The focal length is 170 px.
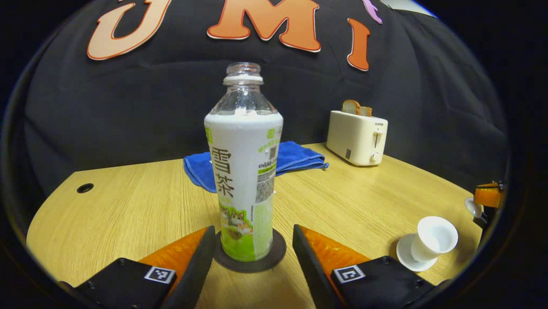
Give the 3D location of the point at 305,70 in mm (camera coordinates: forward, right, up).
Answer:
(515, 115, 324)

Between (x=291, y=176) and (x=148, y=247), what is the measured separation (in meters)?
0.361

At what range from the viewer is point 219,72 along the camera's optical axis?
40.7 centimetres

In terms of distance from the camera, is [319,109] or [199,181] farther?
[319,109]

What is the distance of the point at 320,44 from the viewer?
495mm

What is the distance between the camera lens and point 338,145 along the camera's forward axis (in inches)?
22.60

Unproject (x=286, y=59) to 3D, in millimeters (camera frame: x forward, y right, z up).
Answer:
(473, 49, 347)

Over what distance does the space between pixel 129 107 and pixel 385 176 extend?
2.623 ft

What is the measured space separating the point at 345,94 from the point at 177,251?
0.747m

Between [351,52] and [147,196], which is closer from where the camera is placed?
[147,196]

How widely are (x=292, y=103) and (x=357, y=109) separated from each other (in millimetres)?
232

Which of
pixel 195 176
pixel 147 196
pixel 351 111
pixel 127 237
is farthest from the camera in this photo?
pixel 351 111

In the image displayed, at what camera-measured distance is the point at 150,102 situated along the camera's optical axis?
1.201 feet

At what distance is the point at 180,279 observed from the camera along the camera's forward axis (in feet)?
0.189

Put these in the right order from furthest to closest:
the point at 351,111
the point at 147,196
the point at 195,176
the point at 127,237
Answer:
the point at 351,111 → the point at 195,176 → the point at 147,196 → the point at 127,237

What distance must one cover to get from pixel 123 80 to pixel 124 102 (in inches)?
3.07

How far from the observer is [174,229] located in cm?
22.0

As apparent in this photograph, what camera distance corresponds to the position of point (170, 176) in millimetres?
381

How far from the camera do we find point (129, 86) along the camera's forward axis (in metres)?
0.316

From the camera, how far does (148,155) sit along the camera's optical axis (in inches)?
16.46

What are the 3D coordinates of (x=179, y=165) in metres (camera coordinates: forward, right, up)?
(0.438, -0.272, -0.036)

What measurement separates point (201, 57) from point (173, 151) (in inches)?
12.78

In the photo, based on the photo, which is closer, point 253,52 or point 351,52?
point 253,52
